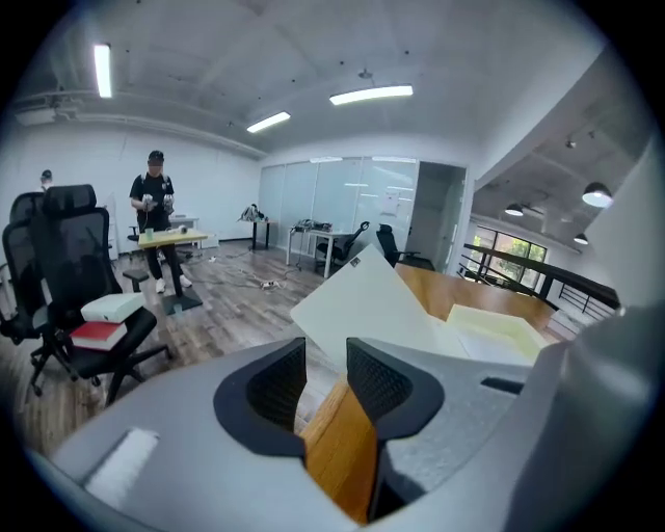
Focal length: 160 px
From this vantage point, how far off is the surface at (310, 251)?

3.93m.

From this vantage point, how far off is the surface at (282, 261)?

3.21m.

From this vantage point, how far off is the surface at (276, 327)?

1.32m.

